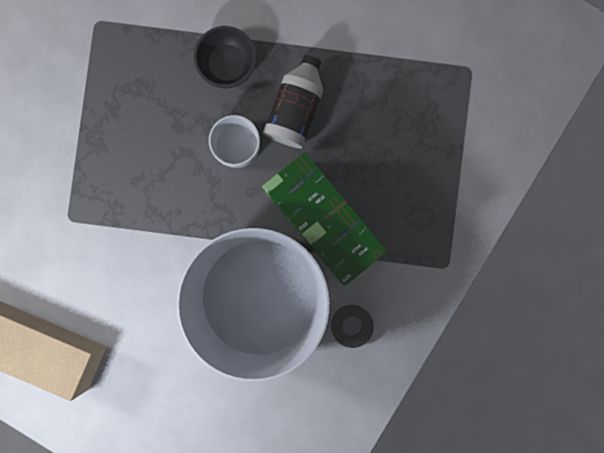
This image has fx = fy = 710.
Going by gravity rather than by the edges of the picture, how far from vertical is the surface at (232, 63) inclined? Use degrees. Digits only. 90
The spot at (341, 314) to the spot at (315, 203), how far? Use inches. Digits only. 8
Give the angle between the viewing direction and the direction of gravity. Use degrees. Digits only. 2
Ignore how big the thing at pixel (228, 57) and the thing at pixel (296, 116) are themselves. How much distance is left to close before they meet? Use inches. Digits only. 2
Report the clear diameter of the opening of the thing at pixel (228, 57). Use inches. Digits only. 3
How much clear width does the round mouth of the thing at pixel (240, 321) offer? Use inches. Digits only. 8
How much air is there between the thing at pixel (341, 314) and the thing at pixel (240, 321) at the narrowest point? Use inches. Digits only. 1
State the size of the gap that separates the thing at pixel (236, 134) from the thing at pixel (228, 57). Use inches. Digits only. 2
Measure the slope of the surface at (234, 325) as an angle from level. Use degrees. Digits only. 0
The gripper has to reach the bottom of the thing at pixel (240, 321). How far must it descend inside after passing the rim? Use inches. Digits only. 6
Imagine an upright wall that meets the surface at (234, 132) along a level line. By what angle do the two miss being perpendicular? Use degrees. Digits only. 0
